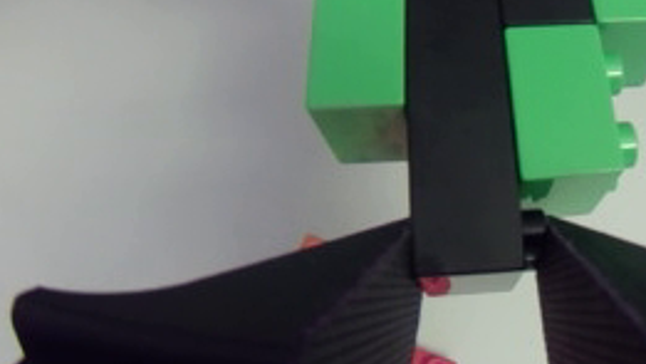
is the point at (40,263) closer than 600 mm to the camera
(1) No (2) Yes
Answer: (2) Yes
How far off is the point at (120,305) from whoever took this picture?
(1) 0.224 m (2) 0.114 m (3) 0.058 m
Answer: (3) 0.058 m
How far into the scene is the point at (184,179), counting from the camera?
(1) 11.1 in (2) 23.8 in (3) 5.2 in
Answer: (1) 11.1 in
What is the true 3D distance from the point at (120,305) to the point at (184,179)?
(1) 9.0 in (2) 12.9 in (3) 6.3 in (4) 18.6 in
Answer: (1) 9.0 in
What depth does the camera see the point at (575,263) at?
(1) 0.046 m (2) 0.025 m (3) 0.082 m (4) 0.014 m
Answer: (3) 0.082 m
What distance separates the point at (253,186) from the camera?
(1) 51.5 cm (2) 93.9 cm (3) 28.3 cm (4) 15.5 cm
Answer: (3) 28.3 cm
